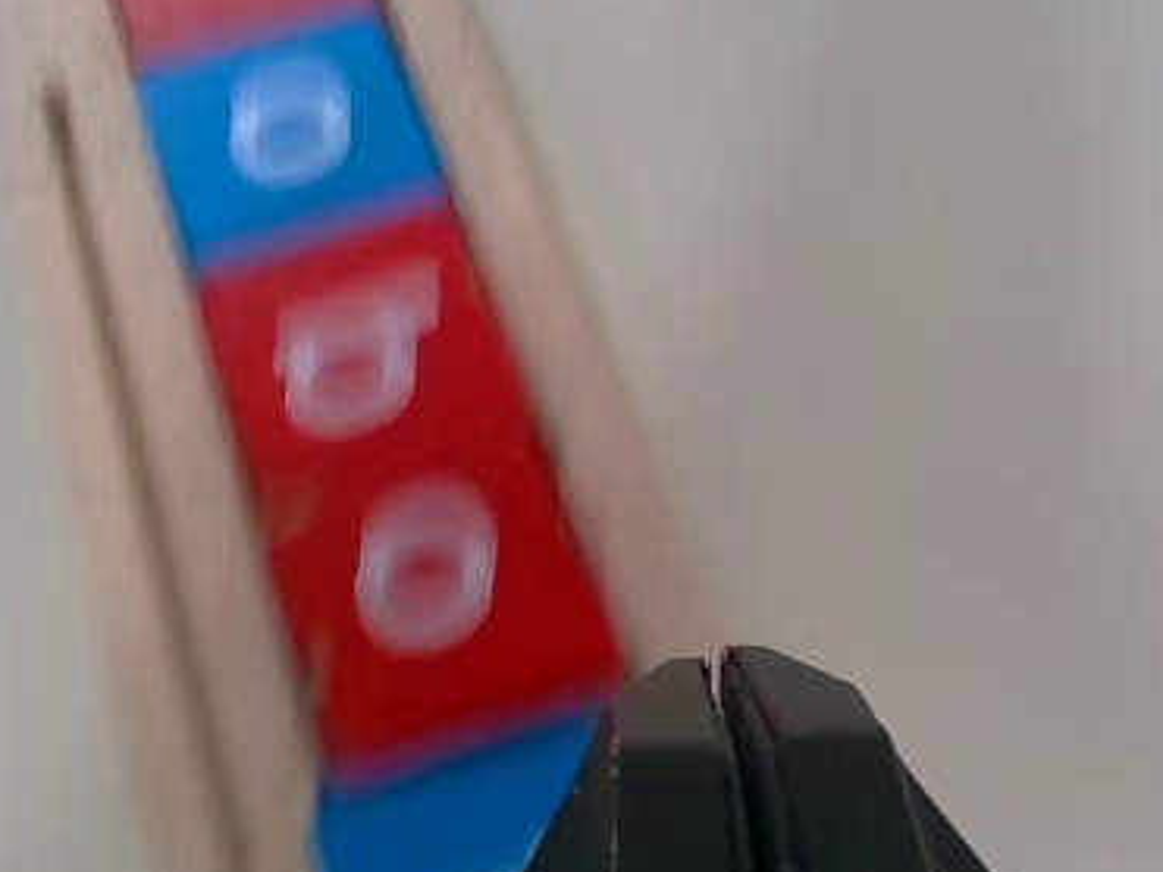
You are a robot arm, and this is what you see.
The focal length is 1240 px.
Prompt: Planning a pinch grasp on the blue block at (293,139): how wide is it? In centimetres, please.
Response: My estimate is 3.3 centimetres.

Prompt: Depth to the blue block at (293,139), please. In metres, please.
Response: I'd say 0.156 metres.

